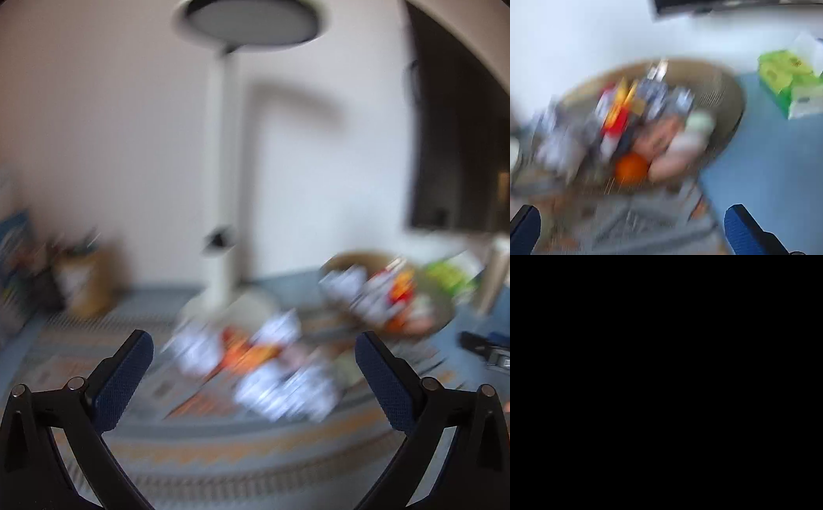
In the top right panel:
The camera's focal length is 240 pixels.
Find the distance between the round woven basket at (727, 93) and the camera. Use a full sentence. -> The round woven basket at (727, 93) appears at a camera distance of 31.3 cm.
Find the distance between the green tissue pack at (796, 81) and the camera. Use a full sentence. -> The green tissue pack at (796, 81) appears at a camera distance of 32.5 cm.
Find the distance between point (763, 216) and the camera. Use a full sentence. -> Point (763, 216) appears at a camera distance of 22.3 cm.
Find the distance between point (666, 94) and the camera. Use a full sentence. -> Point (666, 94) appears at a camera distance of 30.2 cm.
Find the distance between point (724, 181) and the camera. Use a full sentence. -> Point (724, 181) appears at a camera distance of 27.2 cm.
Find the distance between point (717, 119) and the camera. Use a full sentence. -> Point (717, 119) appears at a camera distance of 30.5 cm.
